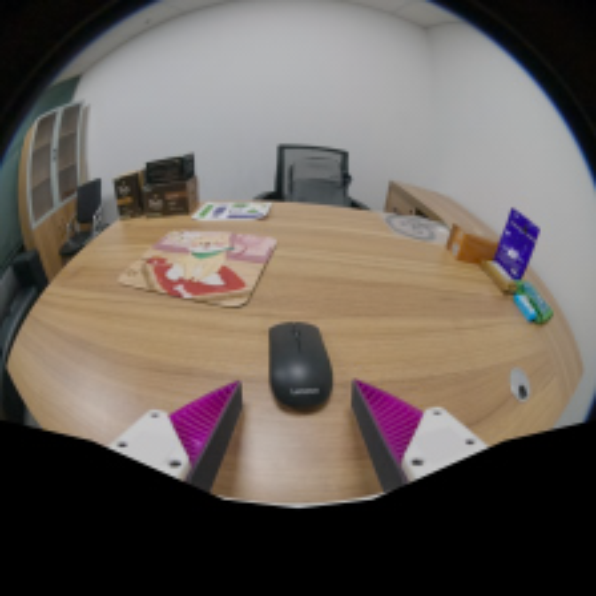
1. Check if the spot at pixel (216, 344) is closer to camera than the spot at pixel (344, 145).
yes
2. camera to the spot at pixel (301, 105) distance pls
Report lengths in centimetres.
122
3. What depth would a depth sensor at the camera report for the spot at pixel (254, 411) (centimetres)?
20
4. Does the spot at pixel (200, 163) lie beyond 300 centimetres of the camera?
no
5. How far is the spot at pixel (301, 105) away from the spot at pixel (216, 344) (centimetres)?
172
6. Is the spot at pixel (200, 129) nearer to the camera than the spot at pixel (328, 203), or the other way round?
spot at pixel (328, 203)
7. Estimate how far the spot at pixel (328, 203) lies from the spot at pixel (254, 411) in the physical scene. Report lengths in centimetres.
111
